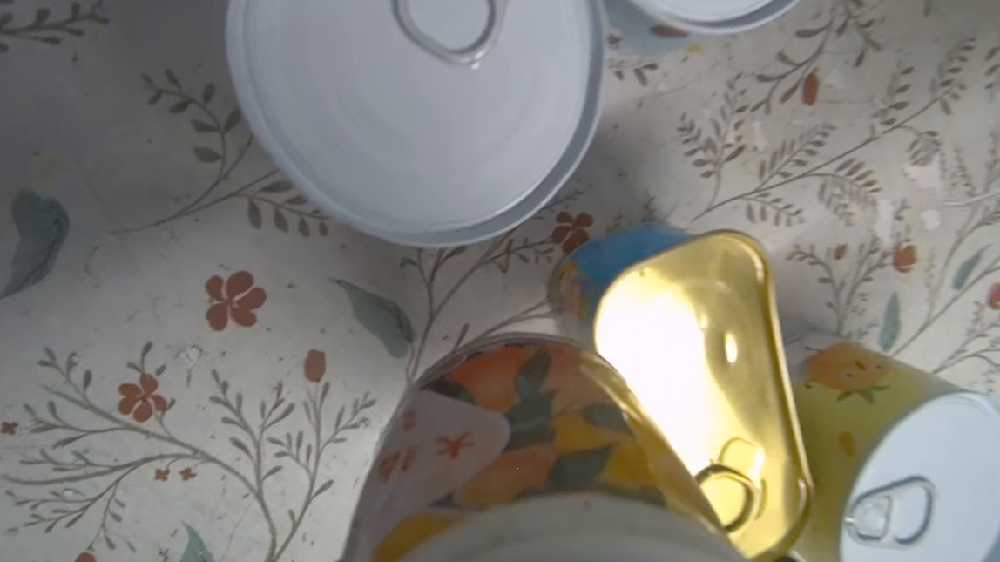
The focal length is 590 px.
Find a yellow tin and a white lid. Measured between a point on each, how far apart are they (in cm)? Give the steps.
Yellow tin: pixel (678, 316), depth ≈ 16.0 cm
White lid: pixel (429, 120), depth ≈ 12.2 cm
Difference across the image ≈ 7.2 cm
Depth difference = 16.0 − 12.2 = 3.8 cm
Distance = √(difference across the image² + depth difference²) = √(7.2² + 3.8²) = 8.1 cm
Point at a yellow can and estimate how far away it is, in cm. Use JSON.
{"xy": [910, 447], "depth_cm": 17.6}
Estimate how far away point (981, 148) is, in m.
0.243
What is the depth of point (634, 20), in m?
0.137
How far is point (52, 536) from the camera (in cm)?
16.7
